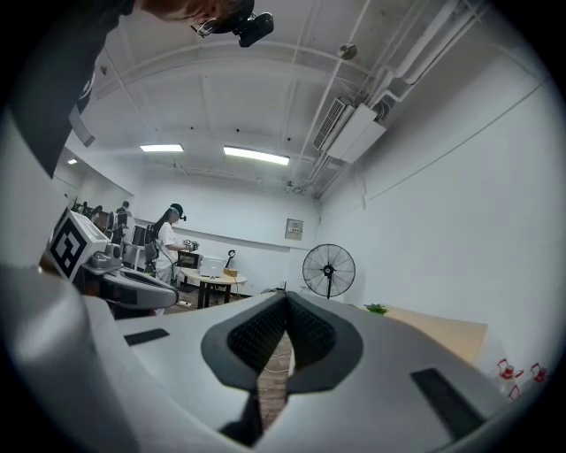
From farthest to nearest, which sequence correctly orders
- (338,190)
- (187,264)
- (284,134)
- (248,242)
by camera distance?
(248,242) → (338,190) → (284,134) → (187,264)

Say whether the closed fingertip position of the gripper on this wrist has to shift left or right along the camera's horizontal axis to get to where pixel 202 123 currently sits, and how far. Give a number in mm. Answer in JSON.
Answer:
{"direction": "left", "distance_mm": 1633}

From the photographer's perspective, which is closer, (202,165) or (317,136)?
(317,136)

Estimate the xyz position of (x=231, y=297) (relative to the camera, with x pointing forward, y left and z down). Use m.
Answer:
(2.787, 1.264, 1.647)

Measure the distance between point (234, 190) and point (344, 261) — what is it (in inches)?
121.50

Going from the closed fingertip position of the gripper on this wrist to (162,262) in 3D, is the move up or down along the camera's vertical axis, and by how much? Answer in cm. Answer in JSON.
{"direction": "down", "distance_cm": 36.3}

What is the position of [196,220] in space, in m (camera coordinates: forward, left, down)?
(3.052, 2.267, -0.168)

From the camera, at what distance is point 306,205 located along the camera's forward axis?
3.66 m

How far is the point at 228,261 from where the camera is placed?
284.5cm

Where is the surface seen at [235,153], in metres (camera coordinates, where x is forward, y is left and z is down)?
(2.135, 0.890, -1.323)

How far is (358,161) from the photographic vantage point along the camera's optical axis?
2138 millimetres

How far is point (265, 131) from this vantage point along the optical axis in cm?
220.0

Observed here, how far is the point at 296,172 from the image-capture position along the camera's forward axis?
3.09 meters

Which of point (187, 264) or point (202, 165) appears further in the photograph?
point (202, 165)

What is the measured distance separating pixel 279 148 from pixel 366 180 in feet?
5.83

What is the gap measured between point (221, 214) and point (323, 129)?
2.89m

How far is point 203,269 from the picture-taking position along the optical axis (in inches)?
58.22

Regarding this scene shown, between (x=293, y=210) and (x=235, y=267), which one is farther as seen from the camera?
(x=293, y=210)

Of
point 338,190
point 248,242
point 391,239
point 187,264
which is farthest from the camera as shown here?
point 248,242

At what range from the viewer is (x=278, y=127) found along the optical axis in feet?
6.94

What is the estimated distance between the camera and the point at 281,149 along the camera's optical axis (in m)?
2.53

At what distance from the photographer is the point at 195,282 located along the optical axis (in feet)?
8.77

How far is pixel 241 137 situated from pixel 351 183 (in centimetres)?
236.0

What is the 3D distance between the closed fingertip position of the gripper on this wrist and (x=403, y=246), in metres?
1.63

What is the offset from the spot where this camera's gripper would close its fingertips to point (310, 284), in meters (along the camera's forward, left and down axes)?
(1.815, -0.394, 0.817)

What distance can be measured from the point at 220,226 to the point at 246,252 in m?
0.93

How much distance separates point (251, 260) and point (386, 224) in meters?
2.84
